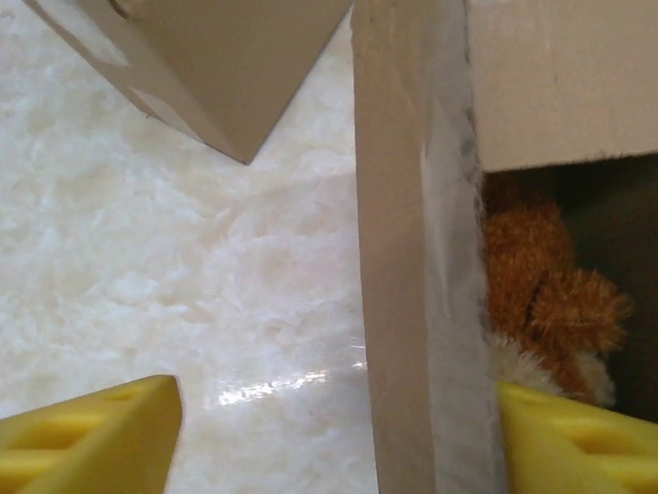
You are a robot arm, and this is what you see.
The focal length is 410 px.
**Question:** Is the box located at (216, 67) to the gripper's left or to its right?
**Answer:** Left

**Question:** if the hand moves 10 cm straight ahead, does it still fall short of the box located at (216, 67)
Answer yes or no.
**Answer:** Yes

